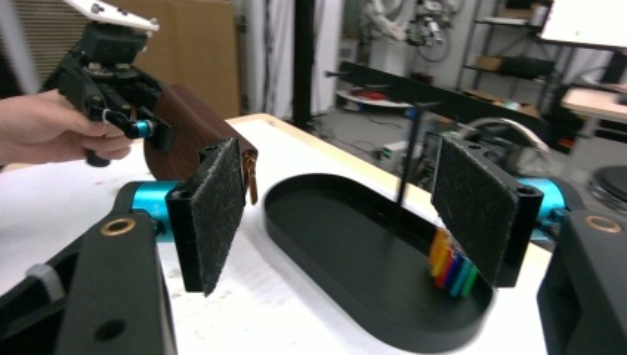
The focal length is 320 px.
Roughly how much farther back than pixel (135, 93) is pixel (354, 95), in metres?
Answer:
About 2.62 meters.
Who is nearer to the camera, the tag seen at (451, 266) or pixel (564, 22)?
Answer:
The tag seen at (451, 266).
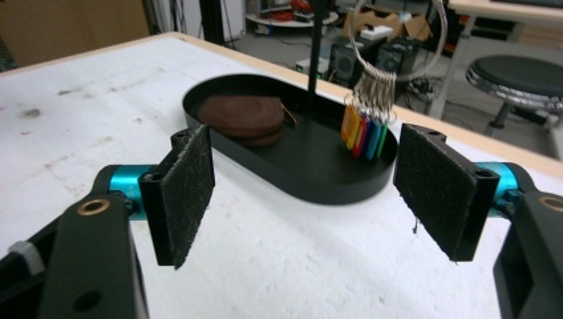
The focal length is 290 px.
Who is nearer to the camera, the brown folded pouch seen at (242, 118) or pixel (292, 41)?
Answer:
The brown folded pouch seen at (242, 118).
